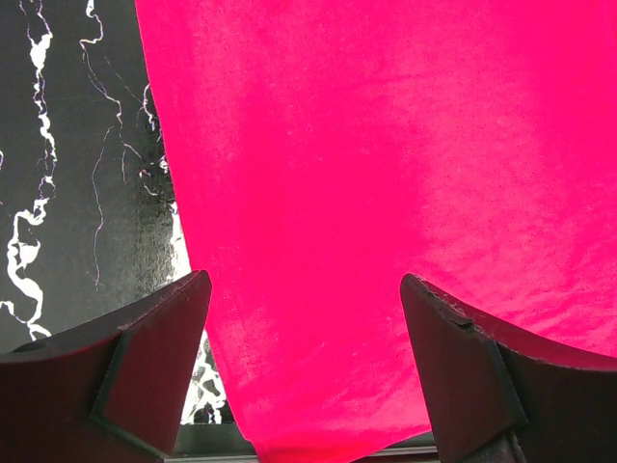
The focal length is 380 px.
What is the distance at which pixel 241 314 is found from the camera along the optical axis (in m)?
0.315

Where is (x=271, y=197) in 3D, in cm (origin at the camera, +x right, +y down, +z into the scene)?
(-3.2, -3.2, 31.5)

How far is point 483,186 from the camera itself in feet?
1.111

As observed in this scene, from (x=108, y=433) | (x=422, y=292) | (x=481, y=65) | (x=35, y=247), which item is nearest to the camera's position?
(x=108, y=433)

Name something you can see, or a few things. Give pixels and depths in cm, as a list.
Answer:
- cloth (386, 174): 32.7 cm

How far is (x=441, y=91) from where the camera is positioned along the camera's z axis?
330 millimetres

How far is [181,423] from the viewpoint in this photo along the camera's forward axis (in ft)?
1.025

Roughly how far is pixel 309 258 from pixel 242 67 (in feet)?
0.552

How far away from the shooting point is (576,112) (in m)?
0.344

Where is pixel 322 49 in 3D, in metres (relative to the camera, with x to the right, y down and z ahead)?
(0.011, -0.156, 0.315)

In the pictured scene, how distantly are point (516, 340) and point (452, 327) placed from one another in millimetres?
17

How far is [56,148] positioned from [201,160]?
0.111m

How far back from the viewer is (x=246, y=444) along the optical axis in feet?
1.067

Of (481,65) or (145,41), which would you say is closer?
(145,41)

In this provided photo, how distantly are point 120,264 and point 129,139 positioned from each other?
101 mm

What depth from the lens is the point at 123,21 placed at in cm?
29.5

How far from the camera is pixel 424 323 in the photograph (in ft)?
0.404

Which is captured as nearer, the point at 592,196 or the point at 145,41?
the point at 145,41
